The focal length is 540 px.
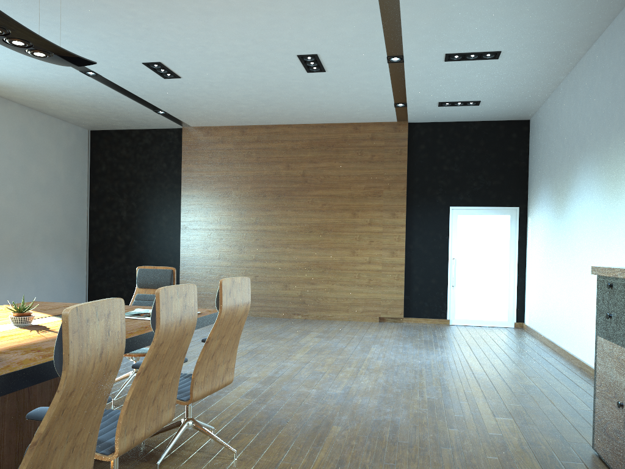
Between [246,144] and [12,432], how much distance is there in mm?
8161

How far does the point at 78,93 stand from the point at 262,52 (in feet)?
12.0

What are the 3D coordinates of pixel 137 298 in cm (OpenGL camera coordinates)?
(-162, -36, -502)

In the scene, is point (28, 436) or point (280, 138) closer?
point (28, 436)

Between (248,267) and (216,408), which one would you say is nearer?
(216,408)

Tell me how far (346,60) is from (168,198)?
5449 mm

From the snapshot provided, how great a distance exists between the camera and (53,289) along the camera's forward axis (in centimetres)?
1028

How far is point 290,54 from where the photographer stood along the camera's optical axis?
21.9 ft

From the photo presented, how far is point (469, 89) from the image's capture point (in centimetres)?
792

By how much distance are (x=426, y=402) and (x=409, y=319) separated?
538 cm

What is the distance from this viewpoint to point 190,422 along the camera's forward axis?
341cm

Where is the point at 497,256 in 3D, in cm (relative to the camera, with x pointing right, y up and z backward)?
(334, 5, -976)

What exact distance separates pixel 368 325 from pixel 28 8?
6743 mm

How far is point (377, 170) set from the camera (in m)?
10.0

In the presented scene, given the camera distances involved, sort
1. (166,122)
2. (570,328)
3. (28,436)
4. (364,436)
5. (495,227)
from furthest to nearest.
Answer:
(166,122) → (495,227) → (570,328) → (364,436) → (28,436)

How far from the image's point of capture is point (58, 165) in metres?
10.3

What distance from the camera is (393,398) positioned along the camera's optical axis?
481 cm

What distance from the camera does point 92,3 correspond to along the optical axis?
17.7 feet

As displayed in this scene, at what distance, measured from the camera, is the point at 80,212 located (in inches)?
435

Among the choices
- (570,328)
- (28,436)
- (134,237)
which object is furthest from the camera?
(134,237)

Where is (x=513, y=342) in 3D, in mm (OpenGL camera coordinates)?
(2984, -1237, -8022)

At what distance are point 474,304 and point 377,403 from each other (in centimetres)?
576

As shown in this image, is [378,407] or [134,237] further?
[134,237]
